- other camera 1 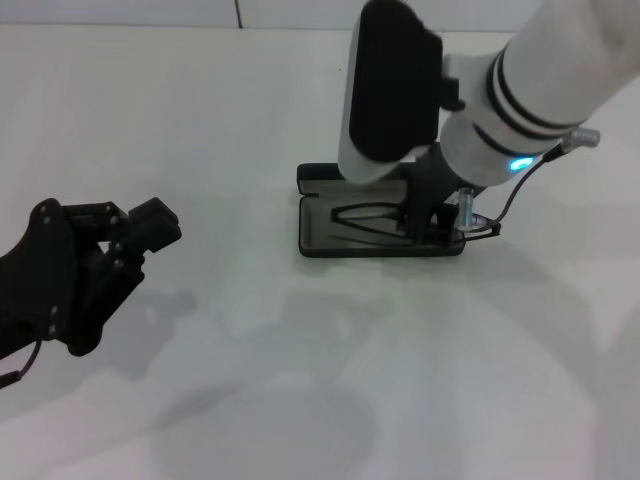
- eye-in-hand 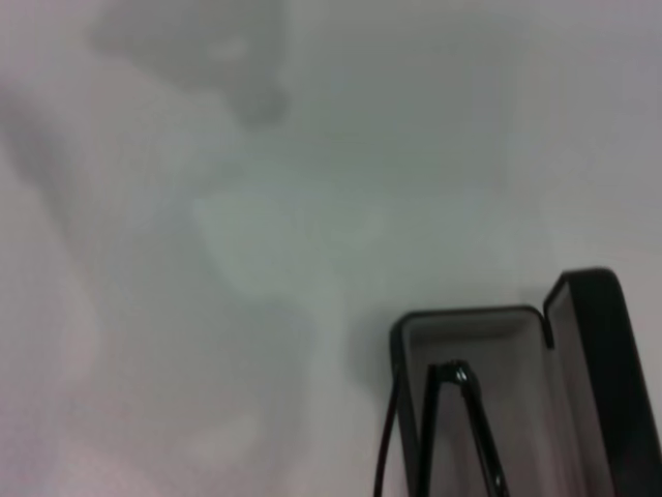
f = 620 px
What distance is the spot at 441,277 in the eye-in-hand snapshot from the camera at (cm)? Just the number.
30.0
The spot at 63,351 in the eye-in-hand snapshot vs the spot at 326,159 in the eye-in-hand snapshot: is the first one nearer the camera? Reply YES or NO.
YES.
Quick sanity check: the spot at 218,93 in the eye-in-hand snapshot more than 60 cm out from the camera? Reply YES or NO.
NO.
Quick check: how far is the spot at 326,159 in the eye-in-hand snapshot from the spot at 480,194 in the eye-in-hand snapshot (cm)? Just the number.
8.2
